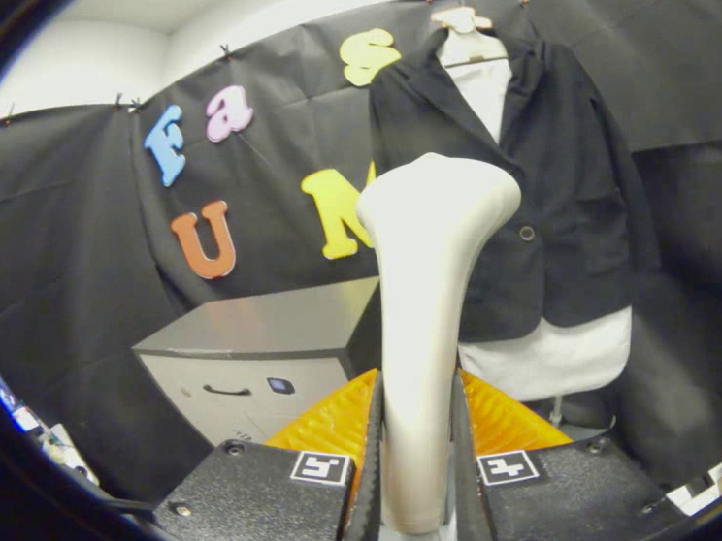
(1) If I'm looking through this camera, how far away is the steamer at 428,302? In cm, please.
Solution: 13.6 cm
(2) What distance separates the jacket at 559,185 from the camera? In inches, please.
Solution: 15.9 in
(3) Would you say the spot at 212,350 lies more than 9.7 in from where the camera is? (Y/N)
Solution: Y
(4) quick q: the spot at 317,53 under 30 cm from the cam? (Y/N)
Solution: N
